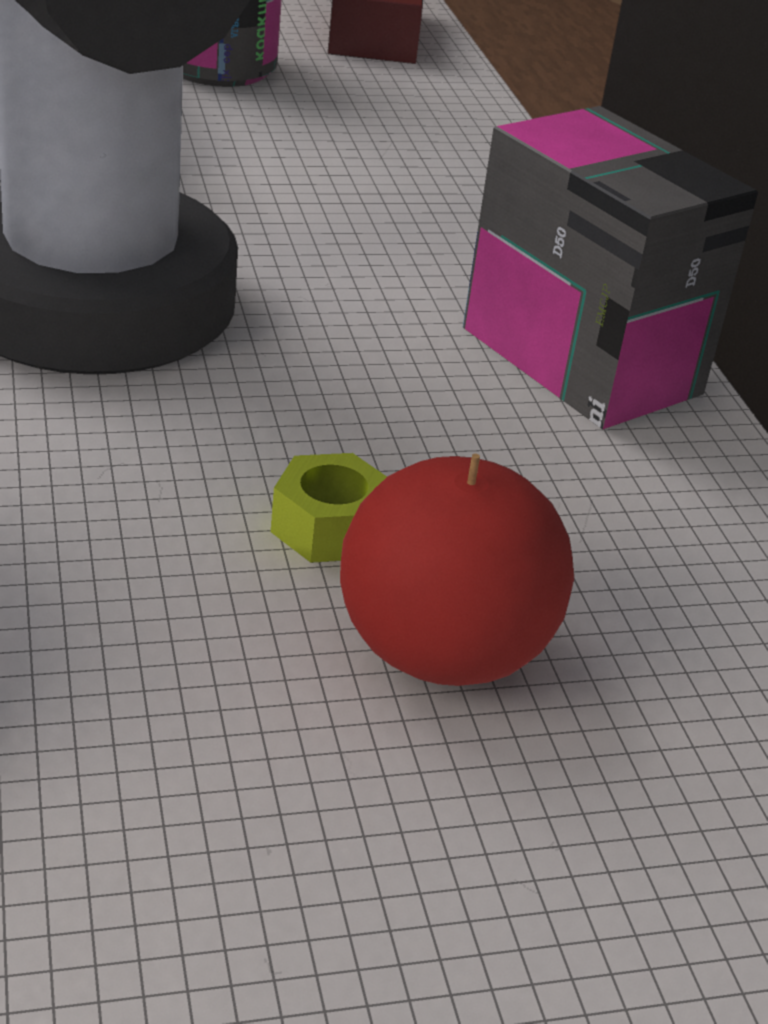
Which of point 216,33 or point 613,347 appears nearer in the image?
point 216,33

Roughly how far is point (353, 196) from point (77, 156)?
227mm

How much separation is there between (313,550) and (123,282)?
0.16m

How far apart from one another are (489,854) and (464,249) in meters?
0.39

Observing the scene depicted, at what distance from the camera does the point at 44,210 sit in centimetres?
61.4

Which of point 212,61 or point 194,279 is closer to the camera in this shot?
point 194,279

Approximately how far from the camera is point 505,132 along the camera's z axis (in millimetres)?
634

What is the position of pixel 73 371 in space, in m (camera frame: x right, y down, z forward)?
(-0.127, -0.058, 0.627)

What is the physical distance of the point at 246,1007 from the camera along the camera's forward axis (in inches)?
15.52

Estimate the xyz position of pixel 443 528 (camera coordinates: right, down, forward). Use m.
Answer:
(0.018, 0.005, 0.461)

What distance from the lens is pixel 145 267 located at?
2.091 ft

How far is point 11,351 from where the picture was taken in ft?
2.05

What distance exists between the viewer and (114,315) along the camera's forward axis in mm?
613

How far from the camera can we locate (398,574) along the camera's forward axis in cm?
46.2

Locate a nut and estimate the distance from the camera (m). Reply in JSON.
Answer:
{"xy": [312, 517], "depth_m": 0.534}

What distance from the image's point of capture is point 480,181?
83.0 centimetres

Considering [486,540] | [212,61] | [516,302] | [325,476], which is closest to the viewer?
[486,540]

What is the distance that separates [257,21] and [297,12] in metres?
0.15
